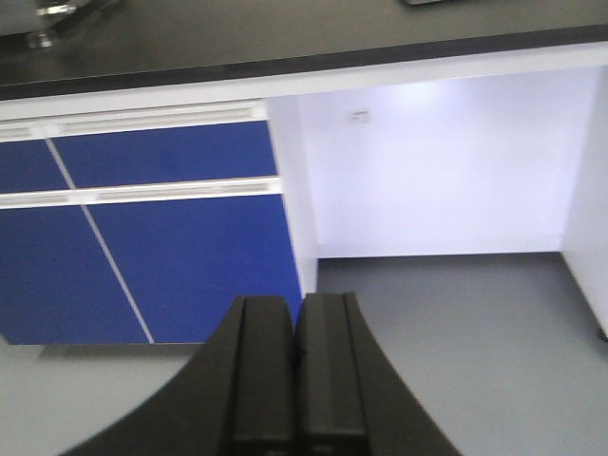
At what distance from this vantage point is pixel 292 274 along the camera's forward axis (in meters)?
0.959

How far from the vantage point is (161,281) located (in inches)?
39.35

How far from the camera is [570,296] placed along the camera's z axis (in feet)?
3.739

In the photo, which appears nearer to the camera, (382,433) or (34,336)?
(382,433)

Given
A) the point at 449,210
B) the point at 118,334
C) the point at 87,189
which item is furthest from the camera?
the point at 449,210

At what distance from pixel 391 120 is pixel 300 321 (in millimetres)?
1030

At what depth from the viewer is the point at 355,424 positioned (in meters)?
0.072

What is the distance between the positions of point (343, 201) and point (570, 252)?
1.901 ft

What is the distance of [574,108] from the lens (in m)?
1.021

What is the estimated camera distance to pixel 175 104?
73.2cm

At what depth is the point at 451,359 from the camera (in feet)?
3.451

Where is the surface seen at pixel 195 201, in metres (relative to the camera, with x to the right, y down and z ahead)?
(-0.182, -0.012, 0.865)

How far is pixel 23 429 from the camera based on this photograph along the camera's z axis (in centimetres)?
108.5

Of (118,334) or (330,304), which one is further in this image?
(118,334)

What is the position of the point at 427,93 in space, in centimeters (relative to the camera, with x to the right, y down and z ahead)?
(29.8, -25.4, 103.7)

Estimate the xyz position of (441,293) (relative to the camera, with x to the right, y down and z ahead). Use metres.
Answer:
(0.382, 0.220, 1.213)

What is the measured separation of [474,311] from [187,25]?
915 mm

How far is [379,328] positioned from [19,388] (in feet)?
3.016

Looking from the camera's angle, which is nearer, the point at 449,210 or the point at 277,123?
the point at 277,123

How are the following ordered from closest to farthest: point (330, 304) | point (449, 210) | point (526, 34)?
point (330, 304)
point (526, 34)
point (449, 210)

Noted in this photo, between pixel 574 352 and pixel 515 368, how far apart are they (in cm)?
13.5

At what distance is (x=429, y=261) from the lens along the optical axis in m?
1.311

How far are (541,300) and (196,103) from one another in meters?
0.946
